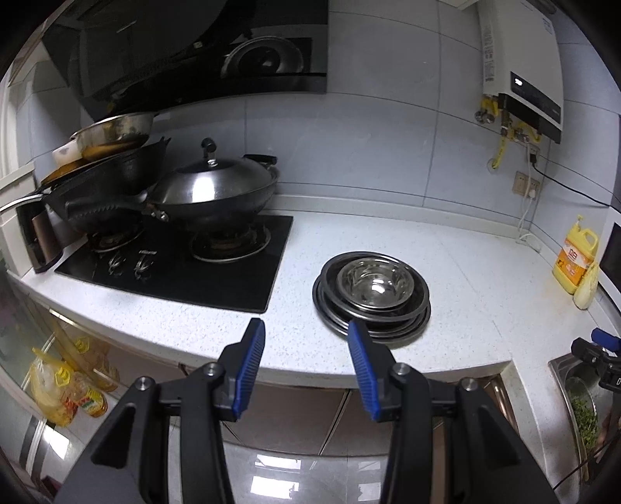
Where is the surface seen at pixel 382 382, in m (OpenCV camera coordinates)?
(0.026, 0.043, 0.073)

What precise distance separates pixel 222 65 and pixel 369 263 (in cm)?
66.6

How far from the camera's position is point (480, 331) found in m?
0.343

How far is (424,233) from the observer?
67.5 centimetres

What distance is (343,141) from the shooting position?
25.65 inches

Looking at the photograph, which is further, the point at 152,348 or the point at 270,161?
the point at 270,161

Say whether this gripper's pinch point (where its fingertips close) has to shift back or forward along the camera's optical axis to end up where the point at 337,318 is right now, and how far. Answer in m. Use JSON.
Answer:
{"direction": "forward", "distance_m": 0.214}

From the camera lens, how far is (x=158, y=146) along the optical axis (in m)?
0.486

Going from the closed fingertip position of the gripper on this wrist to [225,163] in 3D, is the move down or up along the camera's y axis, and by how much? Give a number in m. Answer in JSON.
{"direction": "up", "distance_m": 0.238}

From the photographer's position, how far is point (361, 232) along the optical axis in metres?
0.653

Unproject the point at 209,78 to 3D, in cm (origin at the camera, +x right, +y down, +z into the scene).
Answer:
(-28.5, -52.9, 49.8)

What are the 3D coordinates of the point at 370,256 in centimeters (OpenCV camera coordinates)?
(12.0, -0.7, 44.8)

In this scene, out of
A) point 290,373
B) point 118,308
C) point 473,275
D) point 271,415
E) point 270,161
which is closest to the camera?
point 290,373

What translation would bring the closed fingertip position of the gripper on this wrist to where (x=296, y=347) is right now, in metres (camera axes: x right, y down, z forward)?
(-0.016, 0.091, 0.198)

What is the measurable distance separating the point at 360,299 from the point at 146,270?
18.15 inches

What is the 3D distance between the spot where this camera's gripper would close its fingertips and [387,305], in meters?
0.244

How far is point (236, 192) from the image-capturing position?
419mm

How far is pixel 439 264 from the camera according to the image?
1.746ft

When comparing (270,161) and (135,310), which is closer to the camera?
(135,310)

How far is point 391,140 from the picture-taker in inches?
24.89

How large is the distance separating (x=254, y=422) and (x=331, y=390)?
30.5 centimetres

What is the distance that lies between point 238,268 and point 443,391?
456 mm

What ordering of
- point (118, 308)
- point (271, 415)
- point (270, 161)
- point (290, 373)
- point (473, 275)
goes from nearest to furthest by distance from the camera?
point (290, 373)
point (118, 308)
point (271, 415)
point (473, 275)
point (270, 161)

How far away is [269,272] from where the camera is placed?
46.9 centimetres

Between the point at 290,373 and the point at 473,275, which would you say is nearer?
the point at 290,373

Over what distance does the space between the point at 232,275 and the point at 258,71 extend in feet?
1.808

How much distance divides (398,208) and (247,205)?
51.8 centimetres
